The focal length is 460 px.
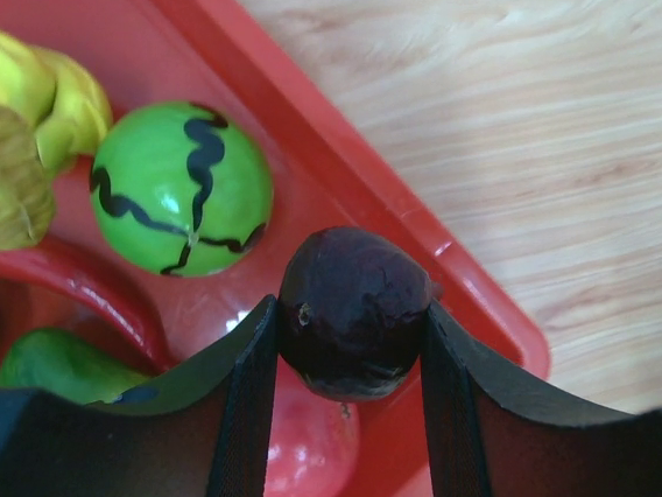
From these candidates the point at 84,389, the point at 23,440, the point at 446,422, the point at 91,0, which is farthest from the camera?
the point at 91,0

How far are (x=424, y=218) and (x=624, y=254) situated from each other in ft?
0.54

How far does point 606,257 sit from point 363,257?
0.22 metres

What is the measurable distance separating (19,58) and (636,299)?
355 millimetres

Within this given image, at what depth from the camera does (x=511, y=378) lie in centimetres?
8.3

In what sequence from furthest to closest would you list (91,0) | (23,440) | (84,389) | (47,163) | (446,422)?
(91,0)
(84,389)
(47,163)
(446,422)
(23,440)

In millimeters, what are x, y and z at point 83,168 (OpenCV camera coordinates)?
(-141, -46, 266)

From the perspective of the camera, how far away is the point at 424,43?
0.917ft

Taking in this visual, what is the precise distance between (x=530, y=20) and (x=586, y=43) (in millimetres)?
39

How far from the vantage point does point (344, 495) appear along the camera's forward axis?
0.22 meters

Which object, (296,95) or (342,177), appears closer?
(296,95)

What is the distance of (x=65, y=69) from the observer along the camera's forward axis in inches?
8.51

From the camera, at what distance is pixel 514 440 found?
60mm

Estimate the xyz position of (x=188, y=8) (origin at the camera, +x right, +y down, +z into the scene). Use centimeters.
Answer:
(-6.7, -11.4, 21.8)

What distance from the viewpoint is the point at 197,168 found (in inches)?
7.42

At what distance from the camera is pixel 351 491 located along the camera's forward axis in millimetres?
214

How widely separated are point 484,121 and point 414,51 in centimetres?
6.1

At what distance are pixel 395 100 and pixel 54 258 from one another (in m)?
0.21

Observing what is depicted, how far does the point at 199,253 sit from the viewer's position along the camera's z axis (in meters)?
0.20

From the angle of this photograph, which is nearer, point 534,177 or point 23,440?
point 23,440

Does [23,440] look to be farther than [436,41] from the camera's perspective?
No

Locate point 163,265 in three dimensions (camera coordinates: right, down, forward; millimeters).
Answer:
(-73, 7, 202)

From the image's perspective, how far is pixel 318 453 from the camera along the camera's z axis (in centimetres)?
19.6
